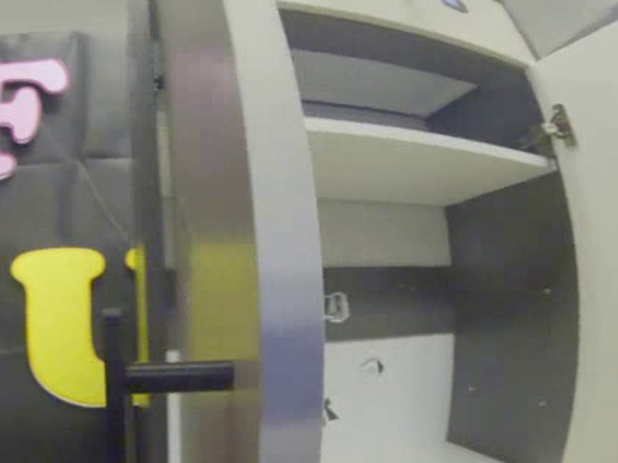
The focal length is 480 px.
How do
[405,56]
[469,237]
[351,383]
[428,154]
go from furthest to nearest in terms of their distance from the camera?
[469,237] → [351,383] → [405,56] → [428,154]

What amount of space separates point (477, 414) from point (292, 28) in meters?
0.693

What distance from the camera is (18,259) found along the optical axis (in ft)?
2.337

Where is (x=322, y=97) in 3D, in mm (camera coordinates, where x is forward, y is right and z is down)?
(754, 37, -250)

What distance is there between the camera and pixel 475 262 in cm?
75.8

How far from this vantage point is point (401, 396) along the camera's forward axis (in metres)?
0.718

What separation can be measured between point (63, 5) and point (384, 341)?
235.4cm

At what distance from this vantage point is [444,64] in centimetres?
62.8

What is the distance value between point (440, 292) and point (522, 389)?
0.231m

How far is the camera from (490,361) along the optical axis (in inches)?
27.77

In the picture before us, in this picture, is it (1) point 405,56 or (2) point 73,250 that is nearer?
(1) point 405,56

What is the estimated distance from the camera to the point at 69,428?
2.263ft

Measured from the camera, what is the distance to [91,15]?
209.2 cm

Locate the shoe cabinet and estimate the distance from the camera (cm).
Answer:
(408, 164), 54.2 cm

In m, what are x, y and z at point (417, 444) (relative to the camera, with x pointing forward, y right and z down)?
(0.724, 0.217, 0.390)

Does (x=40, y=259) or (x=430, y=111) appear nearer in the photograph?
(x=40, y=259)

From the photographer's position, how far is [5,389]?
0.648 meters

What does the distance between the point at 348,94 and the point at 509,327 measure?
1.564ft
